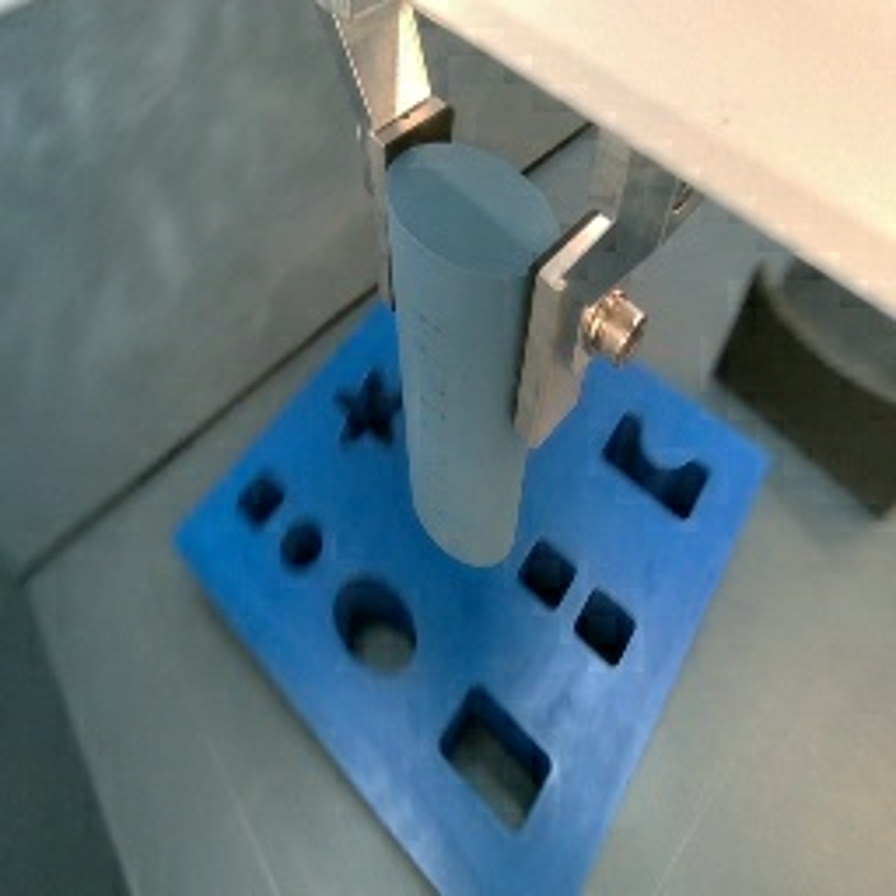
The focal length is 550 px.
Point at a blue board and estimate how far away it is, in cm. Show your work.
Location: (526, 698)
Endpoints: (217, 484), (671, 687)
Apparent size = √((671 − 217)² + (687 − 484)²) = 497 px
Real size ≈ 24.1 cm
Depth = focal length × real size ÷ apparent size = 550 × 24.1 ÷ 497 = 26.7 cm
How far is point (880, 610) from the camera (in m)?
0.303
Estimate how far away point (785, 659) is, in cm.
29.4
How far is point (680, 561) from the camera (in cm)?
26.8
